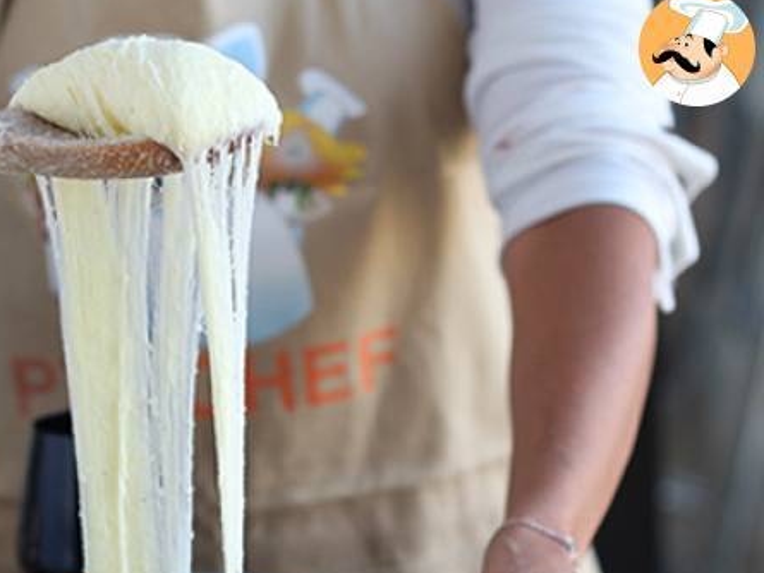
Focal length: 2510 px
How far from the camera would you say the beaded bracelet is?
Answer: Around 137 cm.
Estimate the distance from the camera to the melted cheese at pixel (x=151, y=361).
Answer: Around 133 cm.
Is the camera closer to the spot at pixel (x=84, y=342) than to the spot at pixel (x=292, y=162)? (yes/no)
Answer: Yes.
What's the distance from my viewpoint to the spot at pixel (x=105, y=534)?
Answer: Around 132 cm.
Does the gap between the lens and the spot at pixel (x=169, y=484) exceed 70 cm? (yes/no)
Answer: Yes.
Please estimate how far the beaded bracelet at pixel (x=541, y=532) lies from the melted cheese at pixel (x=151, y=361).
Answer: Around 23 cm.
How far would I have to move to get from the spot at pixel (x=292, y=162) to the spot at pixel (x=169, y=484) in a straight line?
Answer: Around 34 cm.
What's the length of the vector from the spot at pixel (x=84, y=342) to the spot at pixel (x=105, y=534)?
Answer: Around 10 cm.
